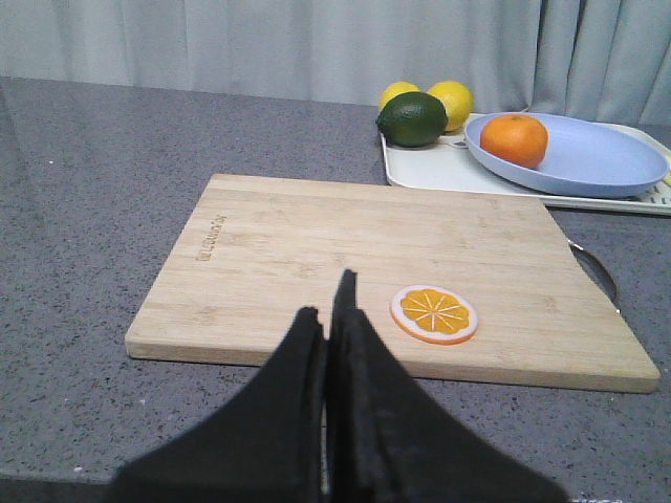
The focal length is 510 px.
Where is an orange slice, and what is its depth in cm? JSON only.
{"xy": [432, 313], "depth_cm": 34.3}
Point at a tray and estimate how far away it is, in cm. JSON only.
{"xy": [441, 167], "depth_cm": 60.5}
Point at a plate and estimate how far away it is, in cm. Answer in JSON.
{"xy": [592, 159], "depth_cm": 65.8}
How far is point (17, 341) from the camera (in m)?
0.323
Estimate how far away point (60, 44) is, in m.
0.761
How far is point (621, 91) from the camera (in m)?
0.793
